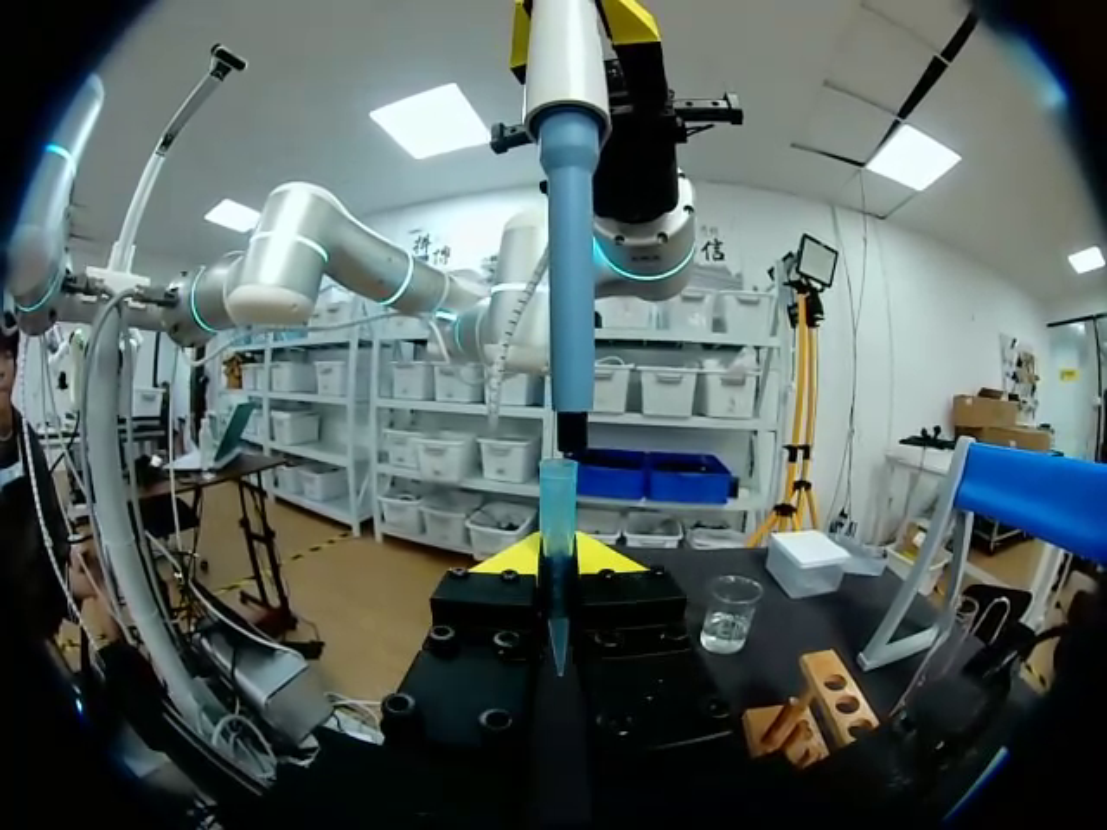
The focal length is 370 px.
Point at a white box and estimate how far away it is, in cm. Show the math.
Location: (509, 459)
Edges: (509, 438), (509, 481)
Size in the image = 481 − 438 = 43 px
True size ≈ 24.2 cm
Depth = focal length × true size ÷ size in the image = 370 × 24.2 ÷ 43 = 208.2 cm
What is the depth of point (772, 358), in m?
1.88
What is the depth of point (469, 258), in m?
2.52
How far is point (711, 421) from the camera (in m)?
1.65
